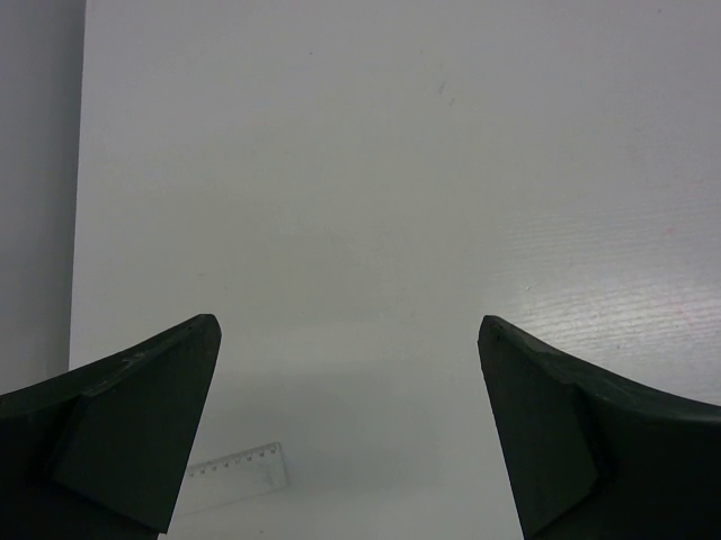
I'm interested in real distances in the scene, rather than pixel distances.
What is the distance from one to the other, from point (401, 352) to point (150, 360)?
241 mm

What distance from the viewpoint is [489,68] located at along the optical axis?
0.362 metres

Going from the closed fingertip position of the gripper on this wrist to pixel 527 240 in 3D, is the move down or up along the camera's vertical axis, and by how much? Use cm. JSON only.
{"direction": "up", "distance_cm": 4.3}

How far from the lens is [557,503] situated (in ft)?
0.295

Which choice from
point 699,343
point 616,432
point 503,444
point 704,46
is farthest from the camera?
point 704,46

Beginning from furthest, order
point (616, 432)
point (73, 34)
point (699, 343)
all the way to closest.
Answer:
1. point (73, 34)
2. point (699, 343)
3. point (616, 432)

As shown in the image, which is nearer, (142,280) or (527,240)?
(527,240)

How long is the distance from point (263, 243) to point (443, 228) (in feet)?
0.485

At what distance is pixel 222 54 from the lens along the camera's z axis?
415 millimetres

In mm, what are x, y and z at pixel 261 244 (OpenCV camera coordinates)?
(-85, -26, 367)

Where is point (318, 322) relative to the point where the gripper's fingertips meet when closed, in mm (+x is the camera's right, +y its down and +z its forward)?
(-29, 20, 195)

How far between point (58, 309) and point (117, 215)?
0.166 m

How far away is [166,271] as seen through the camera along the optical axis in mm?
378

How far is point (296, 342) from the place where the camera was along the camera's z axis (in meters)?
0.344

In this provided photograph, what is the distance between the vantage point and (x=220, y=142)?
395 millimetres

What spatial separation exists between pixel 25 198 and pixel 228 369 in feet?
1.023

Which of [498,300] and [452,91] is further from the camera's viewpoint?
[452,91]

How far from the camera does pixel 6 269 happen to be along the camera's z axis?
0.430m

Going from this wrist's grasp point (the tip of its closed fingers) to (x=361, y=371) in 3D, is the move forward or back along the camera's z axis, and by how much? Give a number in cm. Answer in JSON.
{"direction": "forward", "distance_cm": 18.2}

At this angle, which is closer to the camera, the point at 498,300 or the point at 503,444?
the point at 503,444

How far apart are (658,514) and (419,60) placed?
38.2 cm

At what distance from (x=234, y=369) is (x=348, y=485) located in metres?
0.124

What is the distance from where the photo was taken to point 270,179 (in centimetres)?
37.8

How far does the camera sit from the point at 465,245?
0.336m

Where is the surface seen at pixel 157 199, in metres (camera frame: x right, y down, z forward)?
(-0.186, -0.069, 0.394)

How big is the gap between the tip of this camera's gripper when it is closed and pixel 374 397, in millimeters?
191

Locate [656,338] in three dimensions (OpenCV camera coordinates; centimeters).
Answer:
(20.2, 4.3, 30.0)
